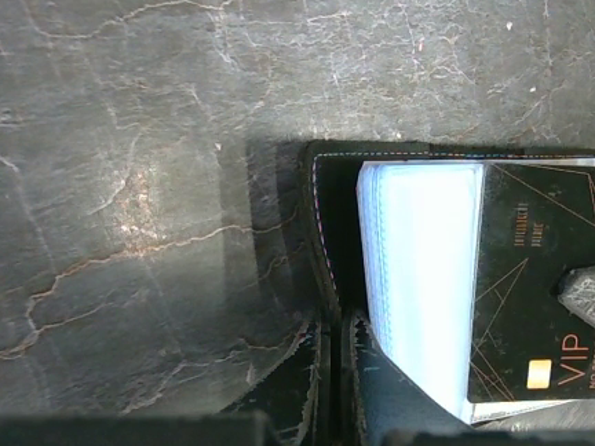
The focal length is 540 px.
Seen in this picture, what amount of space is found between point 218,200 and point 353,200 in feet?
0.123

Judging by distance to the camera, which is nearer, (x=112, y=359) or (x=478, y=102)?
(x=112, y=359)

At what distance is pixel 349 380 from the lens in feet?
0.314

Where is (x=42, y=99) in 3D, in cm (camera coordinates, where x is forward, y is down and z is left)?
(10.9, -2.4, 4.9)

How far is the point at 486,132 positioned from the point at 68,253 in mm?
138

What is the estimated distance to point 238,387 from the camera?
14.1 centimetres

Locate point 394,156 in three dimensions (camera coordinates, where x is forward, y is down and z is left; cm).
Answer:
(15.9, -2.0, -2.9)

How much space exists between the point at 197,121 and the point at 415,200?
0.189 ft

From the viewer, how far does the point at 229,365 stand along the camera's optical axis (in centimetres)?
13.8

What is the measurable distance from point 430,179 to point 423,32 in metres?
0.049

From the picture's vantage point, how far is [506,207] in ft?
0.572

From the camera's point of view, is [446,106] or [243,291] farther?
[446,106]

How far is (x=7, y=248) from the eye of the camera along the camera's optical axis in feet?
0.357

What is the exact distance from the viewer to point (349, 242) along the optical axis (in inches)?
5.81

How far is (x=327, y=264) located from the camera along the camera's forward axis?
145 mm

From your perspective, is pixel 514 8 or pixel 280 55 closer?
pixel 280 55

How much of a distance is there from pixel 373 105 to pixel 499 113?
0.191 feet

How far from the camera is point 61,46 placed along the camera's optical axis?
4.34 inches

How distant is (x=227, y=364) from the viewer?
0.453 ft

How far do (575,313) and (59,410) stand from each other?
159mm

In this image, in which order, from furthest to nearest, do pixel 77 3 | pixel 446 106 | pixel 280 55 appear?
pixel 446 106, pixel 280 55, pixel 77 3

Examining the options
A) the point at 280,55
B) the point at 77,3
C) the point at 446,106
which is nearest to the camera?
the point at 77,3

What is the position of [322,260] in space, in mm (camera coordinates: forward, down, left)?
(145, 10, -7)
